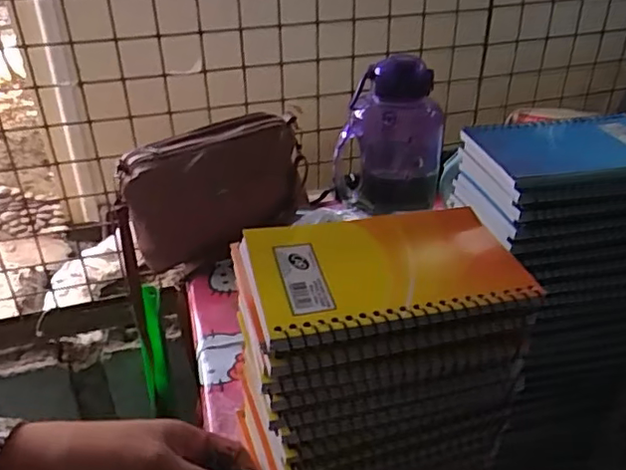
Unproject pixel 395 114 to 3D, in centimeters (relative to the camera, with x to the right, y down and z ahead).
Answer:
(10.5, -15.4, 75.0)

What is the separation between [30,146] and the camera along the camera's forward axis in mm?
812

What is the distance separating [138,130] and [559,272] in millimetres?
642

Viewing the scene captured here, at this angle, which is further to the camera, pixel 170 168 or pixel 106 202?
pixel 106 202

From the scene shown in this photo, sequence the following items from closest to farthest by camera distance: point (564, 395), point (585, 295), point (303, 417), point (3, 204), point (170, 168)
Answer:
point (303, 417)
point (585, 295)
point (564, 395)
point (170, 168)
point (3, 204)

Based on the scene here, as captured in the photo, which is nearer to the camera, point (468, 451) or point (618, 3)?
point (468, 451)

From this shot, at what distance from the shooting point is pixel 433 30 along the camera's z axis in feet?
2.914

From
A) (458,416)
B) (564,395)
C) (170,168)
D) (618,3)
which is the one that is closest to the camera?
(458,416)

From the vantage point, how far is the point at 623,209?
370mm

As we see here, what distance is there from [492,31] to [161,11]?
19.76 inches

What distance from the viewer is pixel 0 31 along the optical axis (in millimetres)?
727

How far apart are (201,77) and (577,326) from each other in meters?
0.609

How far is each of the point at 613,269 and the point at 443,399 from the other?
0.180 metres

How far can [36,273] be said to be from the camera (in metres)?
0.922

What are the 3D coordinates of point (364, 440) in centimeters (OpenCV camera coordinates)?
(2.6, 10.3, 29.6)

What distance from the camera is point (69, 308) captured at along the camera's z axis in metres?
0.955

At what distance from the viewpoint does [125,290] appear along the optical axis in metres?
0.958

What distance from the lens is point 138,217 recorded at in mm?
787

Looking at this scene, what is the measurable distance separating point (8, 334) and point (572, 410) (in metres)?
0.833

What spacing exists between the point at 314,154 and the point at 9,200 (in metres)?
0.458

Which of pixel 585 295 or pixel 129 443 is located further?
pixel 585 295

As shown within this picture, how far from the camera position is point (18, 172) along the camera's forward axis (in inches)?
32.70

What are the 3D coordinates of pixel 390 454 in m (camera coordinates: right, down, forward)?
(0.041, 0.115, 0.308)
